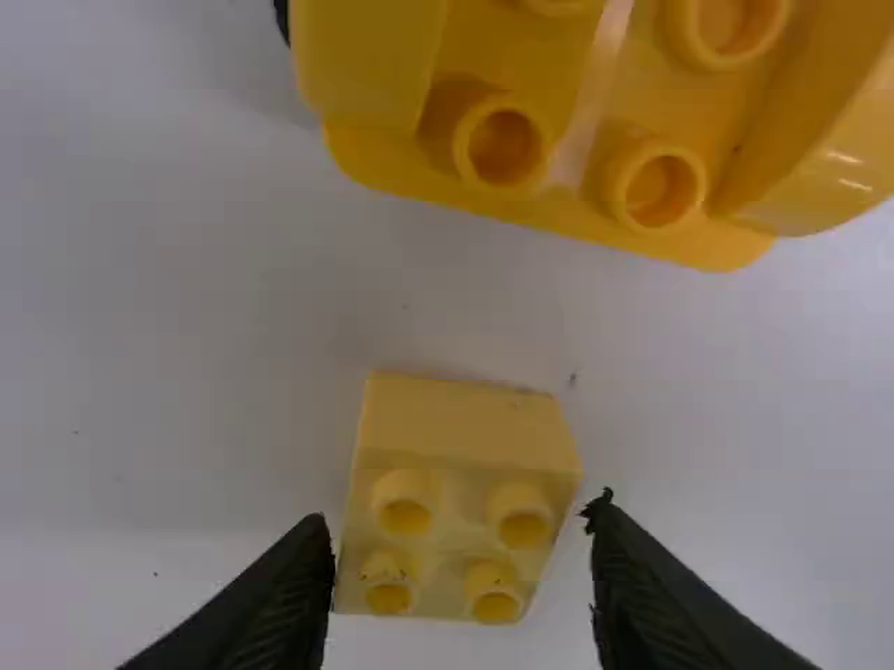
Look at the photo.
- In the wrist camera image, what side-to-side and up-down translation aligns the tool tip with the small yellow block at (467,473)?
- 0.1 cm to the right / 2.1 cm up
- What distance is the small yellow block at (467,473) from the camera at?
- ~7.8 cm
